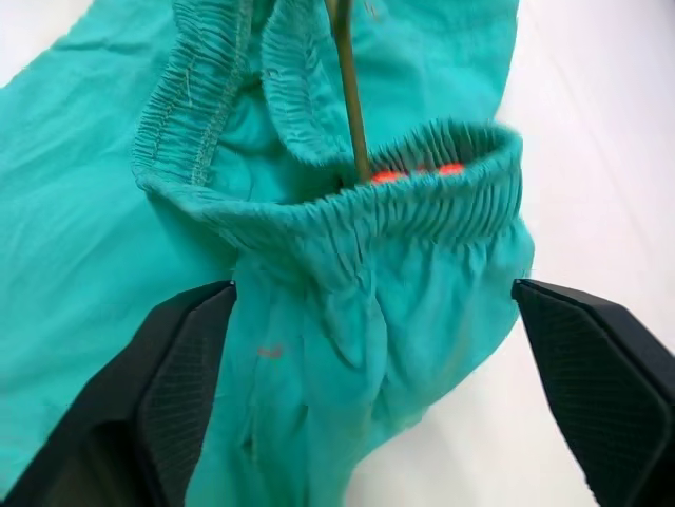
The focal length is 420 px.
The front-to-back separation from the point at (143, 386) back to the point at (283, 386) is 2.6 inches.
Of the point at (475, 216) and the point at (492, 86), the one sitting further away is the point at (492, 86).
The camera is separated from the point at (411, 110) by 8.2 inches.
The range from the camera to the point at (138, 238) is 5.8 inches.
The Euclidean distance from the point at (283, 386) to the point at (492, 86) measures 9.4 inches.
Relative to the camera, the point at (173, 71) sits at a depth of 6.0 inches.
